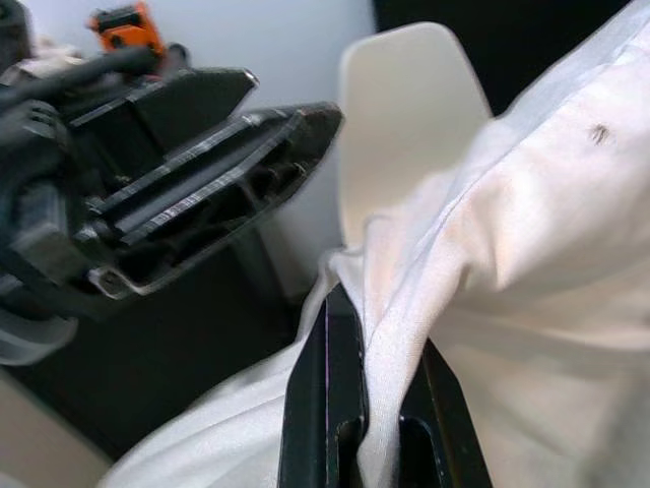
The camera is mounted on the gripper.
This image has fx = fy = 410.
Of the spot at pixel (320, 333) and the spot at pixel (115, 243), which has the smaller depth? spot at pixel (320, 333)
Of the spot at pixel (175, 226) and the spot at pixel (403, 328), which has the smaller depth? spot at pixel (403, 328)
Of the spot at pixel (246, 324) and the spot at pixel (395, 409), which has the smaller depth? spot at pixel (395, 409)
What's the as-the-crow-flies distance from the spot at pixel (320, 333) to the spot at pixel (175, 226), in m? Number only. 0.045
